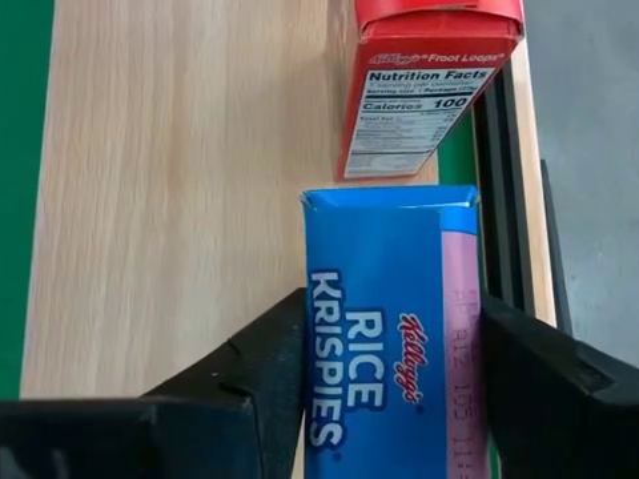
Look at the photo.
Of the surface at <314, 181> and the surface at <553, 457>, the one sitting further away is the surface at <314, 181>.
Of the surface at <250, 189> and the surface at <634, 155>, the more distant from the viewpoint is the surface at <634, 155>.
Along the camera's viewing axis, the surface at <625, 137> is 1.121 metres out.
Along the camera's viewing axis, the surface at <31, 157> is 0.263 metres out.
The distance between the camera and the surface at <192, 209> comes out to 0.216 metres.
